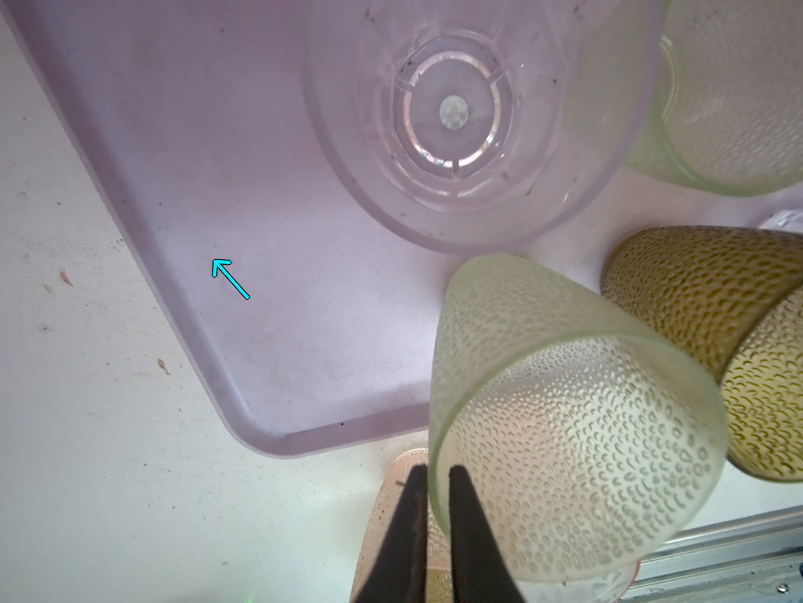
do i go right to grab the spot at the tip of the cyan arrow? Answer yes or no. No
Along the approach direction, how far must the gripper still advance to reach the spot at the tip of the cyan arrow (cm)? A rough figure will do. 11
